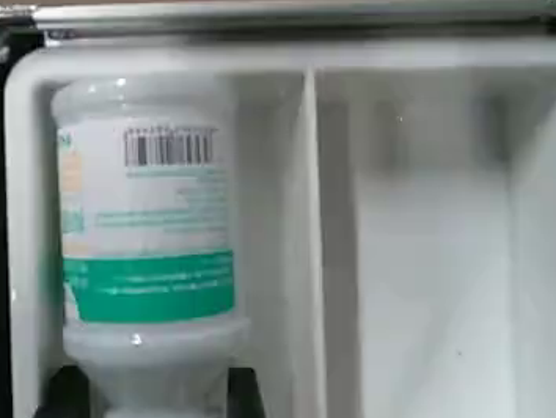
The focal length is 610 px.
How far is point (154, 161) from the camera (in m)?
0.134
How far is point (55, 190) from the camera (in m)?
0.146
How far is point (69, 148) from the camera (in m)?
0.137
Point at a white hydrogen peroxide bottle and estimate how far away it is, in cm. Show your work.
Location: (154, 332)
Opposite edges: (65, 298), (235, 289)
Apparent size = sqrt((235 - 65)**2 + (298 - 289)**2) = 170 px
Real size ~ 3.9 cm
Depth = focal length * real size / apparent size = 610 * 3.9 / 170 = 14.0 cm
